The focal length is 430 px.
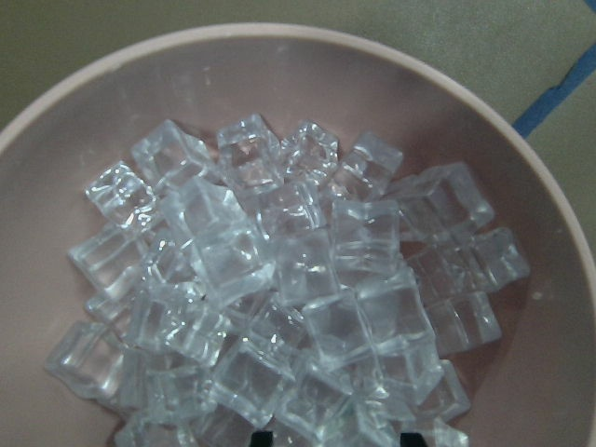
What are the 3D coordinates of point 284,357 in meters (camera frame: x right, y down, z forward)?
(-0.005, 0.050, 0.161)

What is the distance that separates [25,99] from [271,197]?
14.0 cm

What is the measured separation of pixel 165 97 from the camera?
0.141m

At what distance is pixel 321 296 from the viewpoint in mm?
160

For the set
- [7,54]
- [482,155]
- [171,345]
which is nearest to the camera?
[482,155]

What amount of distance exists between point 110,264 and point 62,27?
124 millimetres

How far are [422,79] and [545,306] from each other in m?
0.086

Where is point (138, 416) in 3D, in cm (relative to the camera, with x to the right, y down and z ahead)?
(-6.2, 7.5, 16.5)

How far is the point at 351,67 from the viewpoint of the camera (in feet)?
0.420

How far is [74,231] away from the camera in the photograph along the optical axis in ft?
0.545

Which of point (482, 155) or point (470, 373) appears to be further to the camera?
point (470, 373)

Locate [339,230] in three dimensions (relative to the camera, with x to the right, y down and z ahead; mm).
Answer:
(15, 3, 161)

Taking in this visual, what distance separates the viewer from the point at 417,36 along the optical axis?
0.701ft

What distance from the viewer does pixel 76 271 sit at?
174 millimetres

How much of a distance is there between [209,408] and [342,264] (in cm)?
7.4

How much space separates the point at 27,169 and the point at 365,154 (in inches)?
4.54

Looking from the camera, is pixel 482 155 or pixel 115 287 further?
pixel 115 287

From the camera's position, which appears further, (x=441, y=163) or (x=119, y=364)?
(x=119, y=364)

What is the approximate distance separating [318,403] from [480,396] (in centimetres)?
6.7

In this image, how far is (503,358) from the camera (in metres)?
0.166

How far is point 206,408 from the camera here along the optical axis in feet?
0.537

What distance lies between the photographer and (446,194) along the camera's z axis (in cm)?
15.3

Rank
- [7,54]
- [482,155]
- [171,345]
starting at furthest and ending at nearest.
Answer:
1. [7,54]
2. [171,345]
3. [482,155]
